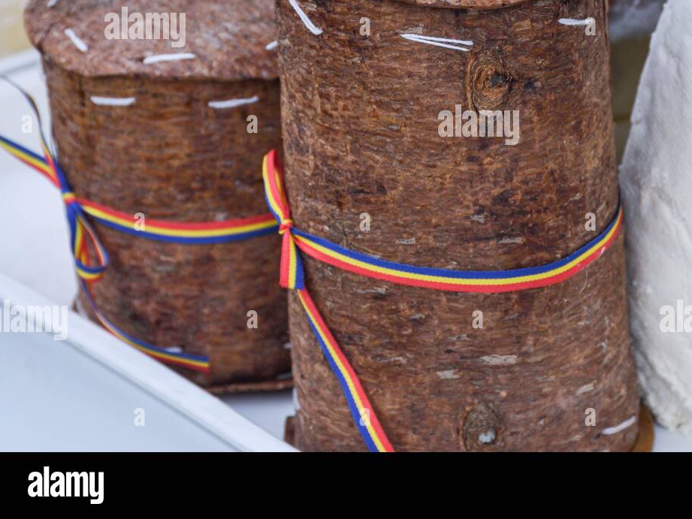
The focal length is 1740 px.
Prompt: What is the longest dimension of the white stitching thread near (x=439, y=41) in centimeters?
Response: 2.1 cm

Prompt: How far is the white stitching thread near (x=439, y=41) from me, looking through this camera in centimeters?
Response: 49.9 cm

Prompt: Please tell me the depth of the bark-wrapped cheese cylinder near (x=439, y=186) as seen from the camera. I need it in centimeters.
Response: 52.0 cm

